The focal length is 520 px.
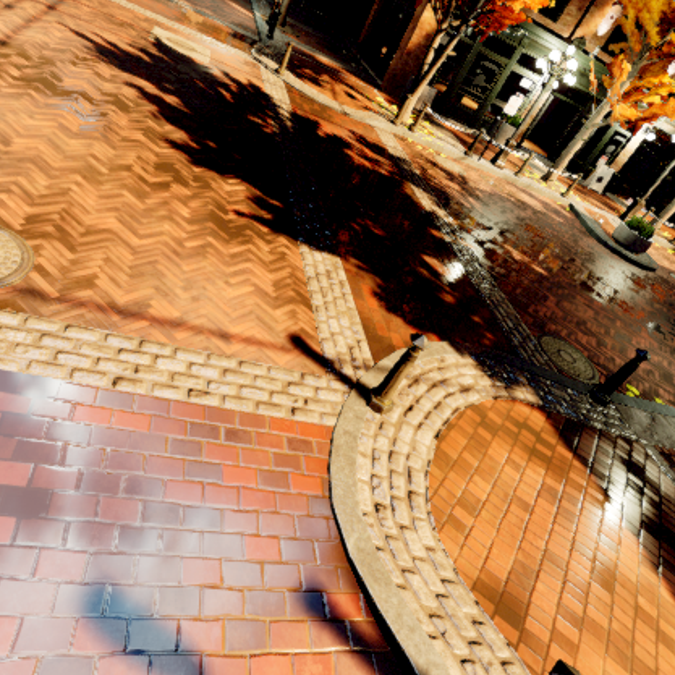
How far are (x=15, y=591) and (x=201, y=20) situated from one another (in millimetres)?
16152

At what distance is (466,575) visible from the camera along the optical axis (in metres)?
3.97

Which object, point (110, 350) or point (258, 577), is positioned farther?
point (110, 350)

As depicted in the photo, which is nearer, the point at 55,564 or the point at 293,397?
the point at 55,564

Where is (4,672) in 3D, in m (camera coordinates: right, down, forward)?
(-1.53, 1.53, 2.41)

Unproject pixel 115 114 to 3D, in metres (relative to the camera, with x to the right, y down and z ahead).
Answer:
(-3.26, -3.29, 7.38)

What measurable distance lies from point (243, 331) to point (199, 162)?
3.63 metres

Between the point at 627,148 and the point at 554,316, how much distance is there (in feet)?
53.4

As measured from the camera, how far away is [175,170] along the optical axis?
687 cm

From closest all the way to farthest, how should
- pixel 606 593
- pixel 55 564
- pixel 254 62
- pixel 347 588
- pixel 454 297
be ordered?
1. pixel 55 564
2. pixel 347 588
3. pixel 606 593
4. pixel 454 297
5. pixel 254 62

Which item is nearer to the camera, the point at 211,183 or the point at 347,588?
the point at 347,588

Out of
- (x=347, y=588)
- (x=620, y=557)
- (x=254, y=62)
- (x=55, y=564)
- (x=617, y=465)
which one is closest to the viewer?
(x=55, y=564)

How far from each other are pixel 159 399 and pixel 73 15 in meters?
10.0

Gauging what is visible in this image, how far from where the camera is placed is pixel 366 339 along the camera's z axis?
5.81 meters

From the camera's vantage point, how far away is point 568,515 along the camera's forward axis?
16.2ft

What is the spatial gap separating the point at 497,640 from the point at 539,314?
6057mm

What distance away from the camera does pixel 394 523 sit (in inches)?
158

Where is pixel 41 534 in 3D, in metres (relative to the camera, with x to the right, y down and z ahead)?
(-1.65, 1.09, 2.89)

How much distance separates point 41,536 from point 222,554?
103 centimetres

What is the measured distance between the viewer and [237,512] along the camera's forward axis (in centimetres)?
353

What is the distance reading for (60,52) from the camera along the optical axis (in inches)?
324

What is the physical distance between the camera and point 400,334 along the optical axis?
6.21 m

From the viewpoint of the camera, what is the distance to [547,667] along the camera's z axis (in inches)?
142
